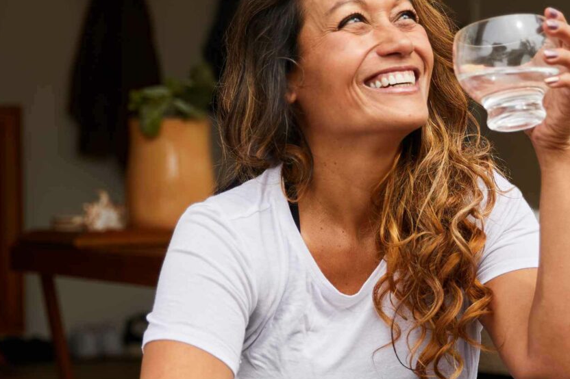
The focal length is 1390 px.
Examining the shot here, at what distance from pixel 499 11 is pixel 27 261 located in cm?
222

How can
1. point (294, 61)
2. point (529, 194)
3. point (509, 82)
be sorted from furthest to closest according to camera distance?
point (529, 194)
point (294, 61)
point (509, 82)

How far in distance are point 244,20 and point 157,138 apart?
2.15 meters

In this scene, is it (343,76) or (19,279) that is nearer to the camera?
(343,76)

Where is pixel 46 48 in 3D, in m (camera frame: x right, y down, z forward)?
(-1.00, -0.59, 5.98)

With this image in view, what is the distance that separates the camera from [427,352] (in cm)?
153

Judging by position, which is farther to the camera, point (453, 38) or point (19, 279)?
point (19, 279)

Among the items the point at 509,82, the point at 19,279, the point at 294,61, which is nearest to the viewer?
the point at 509,82

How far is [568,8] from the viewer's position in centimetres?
491

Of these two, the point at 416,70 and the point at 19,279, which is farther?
the point at 19,279

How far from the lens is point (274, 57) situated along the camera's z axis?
1.61 m

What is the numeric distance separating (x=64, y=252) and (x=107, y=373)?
135 cm

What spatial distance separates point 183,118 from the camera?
3.82m

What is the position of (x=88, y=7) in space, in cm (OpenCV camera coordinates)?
(-82, -77, 601)

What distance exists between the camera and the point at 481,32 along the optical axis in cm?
129

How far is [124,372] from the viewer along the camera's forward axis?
5.11 metres

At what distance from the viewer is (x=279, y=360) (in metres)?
1.52

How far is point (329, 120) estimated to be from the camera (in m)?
1.58

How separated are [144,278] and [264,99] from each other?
1.78 metres

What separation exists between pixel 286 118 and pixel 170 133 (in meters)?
2.18

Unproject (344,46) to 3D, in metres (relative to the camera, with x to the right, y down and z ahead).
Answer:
(0.07, -0.16, 1.54)

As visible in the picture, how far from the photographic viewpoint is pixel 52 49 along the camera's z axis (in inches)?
236

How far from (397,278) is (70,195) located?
4565 mm
